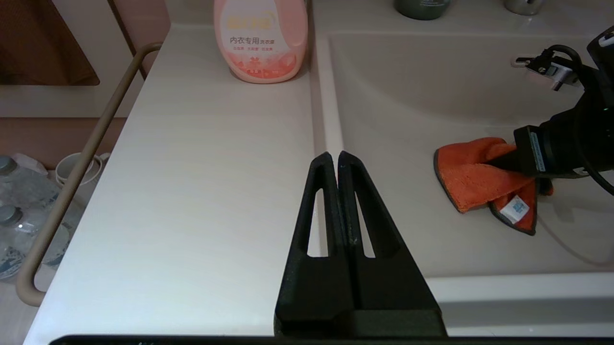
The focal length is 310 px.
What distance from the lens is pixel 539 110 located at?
490 mm

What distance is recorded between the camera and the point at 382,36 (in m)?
0.437

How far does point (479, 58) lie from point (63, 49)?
698mm

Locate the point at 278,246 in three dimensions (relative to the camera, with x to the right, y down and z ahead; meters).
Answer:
(-0.029, 0.068, 0.305)

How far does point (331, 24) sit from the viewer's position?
17.41 inches

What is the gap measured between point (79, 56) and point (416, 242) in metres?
0.667

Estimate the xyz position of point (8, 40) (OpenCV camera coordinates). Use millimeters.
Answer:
(-494, -226, 508)

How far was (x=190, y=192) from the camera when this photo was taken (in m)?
0.341

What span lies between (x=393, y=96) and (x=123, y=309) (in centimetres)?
44.1

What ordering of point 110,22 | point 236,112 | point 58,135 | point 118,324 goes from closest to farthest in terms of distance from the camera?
point 118,324 → point 236,112 → point 110,22 → point 58,135

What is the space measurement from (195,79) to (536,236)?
1.611ft

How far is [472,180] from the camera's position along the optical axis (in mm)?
389

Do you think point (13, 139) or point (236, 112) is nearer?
point (236, 112)

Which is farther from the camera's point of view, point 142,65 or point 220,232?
point 142,65

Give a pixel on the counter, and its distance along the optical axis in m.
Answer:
(201, 167), 0.360 m

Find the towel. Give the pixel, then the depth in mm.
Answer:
(475,175), 390 mm

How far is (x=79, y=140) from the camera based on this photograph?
2.438ft

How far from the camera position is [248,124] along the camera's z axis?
0.403 m

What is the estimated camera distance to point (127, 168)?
35.6 cm
